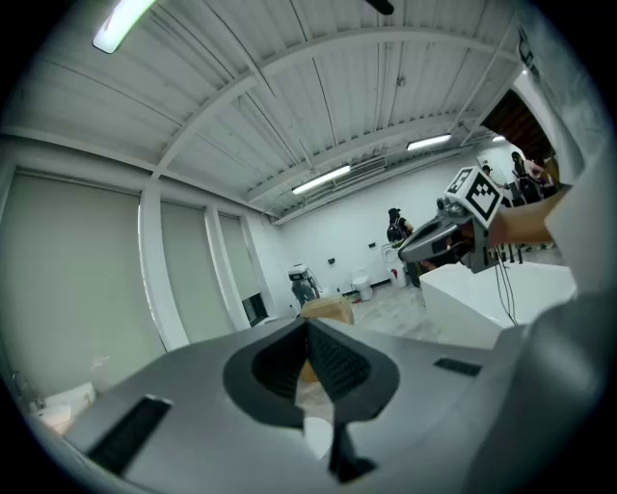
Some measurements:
Can you tell how far the spot at pixel (396, 148) is from the camera?
1. 2.48 meters 2. 0.69 meters 3. 0.36 meters 4. 1.31 meters
1
Can you tell how far the spot at pixel (430, 300) is from the camera?
1. 0.65 meters 2. 1.22 meters
2
Can you tell how far the spot at pixel (387, 212) is from the camera?
1. 6.19 meters 2. 1.87 meters 3. 1.03 meters 4. 3.40 meters
4
Can you tell how far the spot at pixel (425, 177) is from the camera?
1. 6.53 meters 2. 0.71 meters 3. 1.48 meters 4. 3.11 meters
4
Can you tell how far the spot at pixel (389, 331) is from the camera?
1. 1.53 meters 2. 0.88 meters
1
Can you tell how far the spot at pixel (409, 310) is from the camera?
1. 3.81 meters 2. 2.60 meters 3. 1.21 meters 4. 1.77 meters
4
